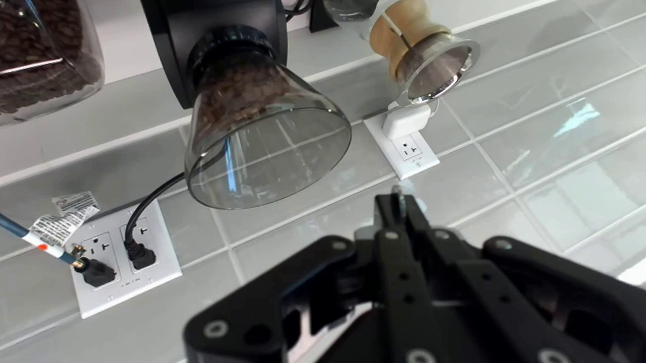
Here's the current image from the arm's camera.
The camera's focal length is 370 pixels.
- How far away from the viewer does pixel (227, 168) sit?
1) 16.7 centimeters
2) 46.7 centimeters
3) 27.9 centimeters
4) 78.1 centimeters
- 3
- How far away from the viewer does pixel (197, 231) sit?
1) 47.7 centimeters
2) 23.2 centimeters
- 1
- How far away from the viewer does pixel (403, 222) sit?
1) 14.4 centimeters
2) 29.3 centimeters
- 1
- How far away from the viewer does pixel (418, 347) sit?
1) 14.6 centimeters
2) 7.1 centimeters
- 2
